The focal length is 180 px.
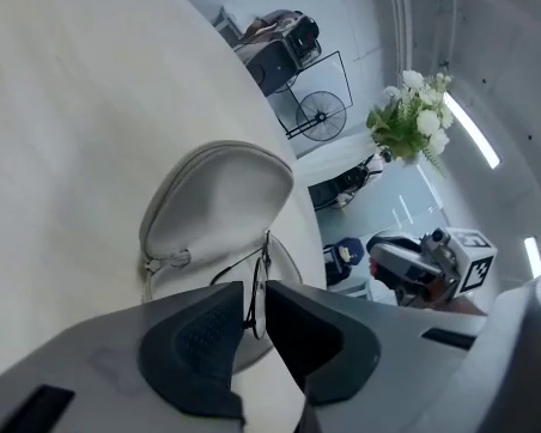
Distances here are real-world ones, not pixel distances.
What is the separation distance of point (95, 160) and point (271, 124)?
1.704 ft

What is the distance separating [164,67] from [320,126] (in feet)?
10.086

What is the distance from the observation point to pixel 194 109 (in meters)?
0.196

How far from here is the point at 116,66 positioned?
0.328 ft

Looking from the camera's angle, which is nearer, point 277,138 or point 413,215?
point 277,138

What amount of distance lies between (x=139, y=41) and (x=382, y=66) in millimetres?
4008

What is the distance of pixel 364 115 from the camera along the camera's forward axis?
3.544 m

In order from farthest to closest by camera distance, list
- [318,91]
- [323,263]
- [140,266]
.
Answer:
[318,91], [323,263], [140,266]

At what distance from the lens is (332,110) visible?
2.578 m

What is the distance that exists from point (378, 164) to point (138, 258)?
2.709m

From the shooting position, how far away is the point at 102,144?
88 mm

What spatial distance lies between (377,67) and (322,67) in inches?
52.84

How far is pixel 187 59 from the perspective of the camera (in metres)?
0.215

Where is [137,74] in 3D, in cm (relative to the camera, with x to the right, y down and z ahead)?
(-13.6, -14.5, 12.2)

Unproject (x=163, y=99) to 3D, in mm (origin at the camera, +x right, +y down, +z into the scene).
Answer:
(-115, -126, 151)

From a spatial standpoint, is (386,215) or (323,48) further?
(386,215)

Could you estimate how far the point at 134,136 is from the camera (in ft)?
0.371

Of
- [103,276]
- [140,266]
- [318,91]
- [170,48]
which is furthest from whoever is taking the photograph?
[318,91]

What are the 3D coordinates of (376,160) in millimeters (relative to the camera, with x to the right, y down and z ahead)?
(1425, -705, 2190)

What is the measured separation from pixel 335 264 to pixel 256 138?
249.3cm

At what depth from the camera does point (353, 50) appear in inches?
81.35

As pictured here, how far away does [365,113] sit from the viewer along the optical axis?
3486 mm
